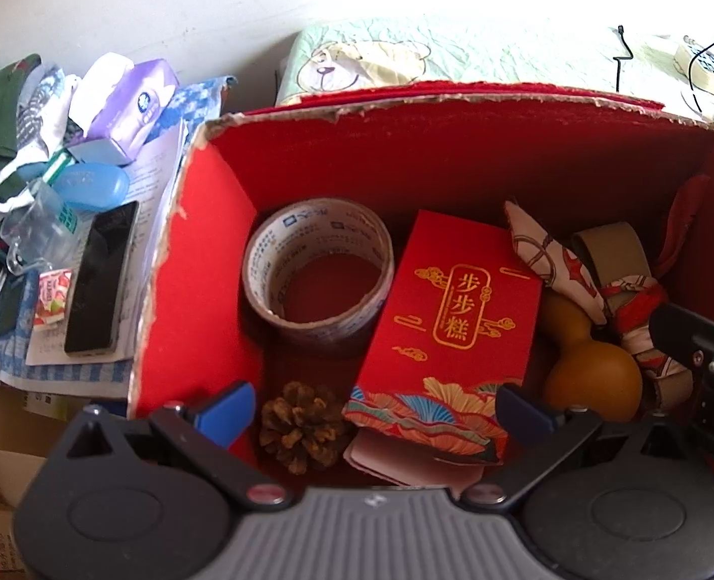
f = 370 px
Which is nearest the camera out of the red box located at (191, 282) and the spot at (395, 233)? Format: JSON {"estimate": "red box located at (191, 282)"}
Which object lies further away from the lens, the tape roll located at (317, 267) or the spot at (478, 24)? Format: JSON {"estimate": "spot at (478, 24)"}
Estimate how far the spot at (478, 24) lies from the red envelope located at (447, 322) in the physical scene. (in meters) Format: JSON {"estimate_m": 0.439}
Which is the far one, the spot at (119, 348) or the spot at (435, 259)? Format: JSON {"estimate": "spot at (119, 348)"}
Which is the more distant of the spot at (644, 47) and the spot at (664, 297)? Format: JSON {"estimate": "spot at (644, 47)"}
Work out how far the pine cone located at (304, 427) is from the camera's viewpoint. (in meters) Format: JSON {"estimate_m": 0.179}
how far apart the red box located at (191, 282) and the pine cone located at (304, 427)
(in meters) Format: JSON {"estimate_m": 0.090}
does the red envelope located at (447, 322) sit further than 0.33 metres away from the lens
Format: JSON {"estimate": false}
